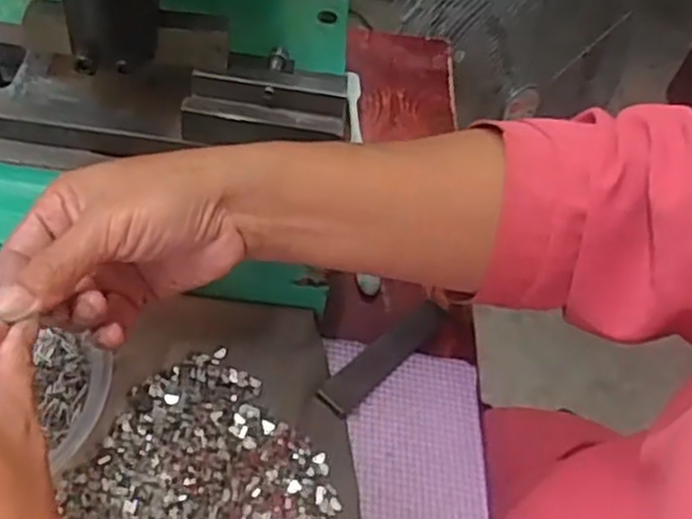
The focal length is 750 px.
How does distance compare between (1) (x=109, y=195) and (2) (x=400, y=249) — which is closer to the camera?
(1) (x=109, y=195)

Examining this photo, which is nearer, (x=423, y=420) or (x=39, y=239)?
(x=39, y=239)

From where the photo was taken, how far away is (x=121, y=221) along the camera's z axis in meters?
0.295

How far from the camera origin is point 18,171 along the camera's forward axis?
39.9cm

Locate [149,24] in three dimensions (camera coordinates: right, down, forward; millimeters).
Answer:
(-103, -124, 373)

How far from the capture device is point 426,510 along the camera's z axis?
0.395 m

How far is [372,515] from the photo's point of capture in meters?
0.389

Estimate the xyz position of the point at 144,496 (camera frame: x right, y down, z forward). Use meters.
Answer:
(-0.094, 0.108, 0.352)

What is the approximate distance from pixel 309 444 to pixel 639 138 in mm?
216

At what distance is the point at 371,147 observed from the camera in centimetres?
35.4

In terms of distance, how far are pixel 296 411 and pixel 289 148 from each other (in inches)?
5.60

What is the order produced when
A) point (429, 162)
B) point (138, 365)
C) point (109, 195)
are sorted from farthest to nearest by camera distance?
point (138, 365) > point (429, 162) > point (109, 195)

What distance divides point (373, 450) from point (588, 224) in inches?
6.15

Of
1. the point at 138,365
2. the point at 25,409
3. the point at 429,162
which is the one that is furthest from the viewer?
the point at 138,365

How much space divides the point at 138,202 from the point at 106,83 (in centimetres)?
14.2

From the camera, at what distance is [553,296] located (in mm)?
397

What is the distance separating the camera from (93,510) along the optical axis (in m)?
0.350

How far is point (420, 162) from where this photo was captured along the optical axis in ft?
1.162

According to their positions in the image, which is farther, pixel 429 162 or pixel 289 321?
pixel 289 321

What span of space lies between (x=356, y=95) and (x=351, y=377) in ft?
0.751

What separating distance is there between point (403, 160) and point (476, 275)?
0.067 m

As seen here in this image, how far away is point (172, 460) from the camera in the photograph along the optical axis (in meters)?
0.364

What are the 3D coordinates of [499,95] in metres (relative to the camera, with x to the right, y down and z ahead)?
(0.238, -0.265, 1.215)
